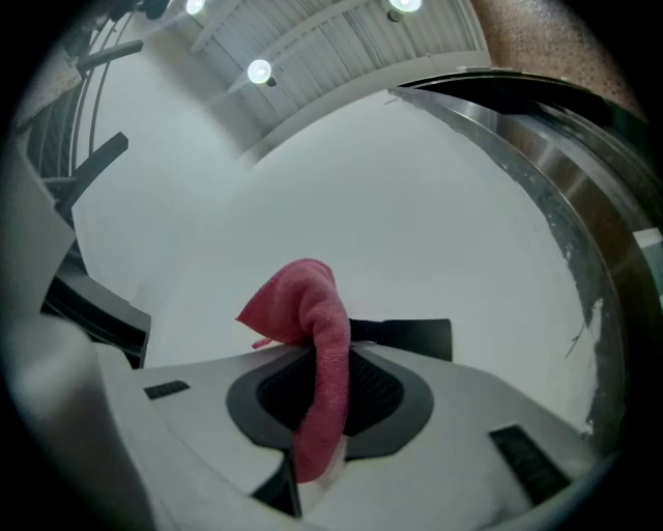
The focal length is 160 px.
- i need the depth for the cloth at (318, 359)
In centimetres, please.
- 8.8 cm
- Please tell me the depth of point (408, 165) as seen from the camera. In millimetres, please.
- 177 mm
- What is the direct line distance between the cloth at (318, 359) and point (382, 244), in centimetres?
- 10.7 cm
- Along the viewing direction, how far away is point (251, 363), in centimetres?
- 6.4 cm
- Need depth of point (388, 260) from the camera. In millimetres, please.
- 125 mm
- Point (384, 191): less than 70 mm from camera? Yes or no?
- no
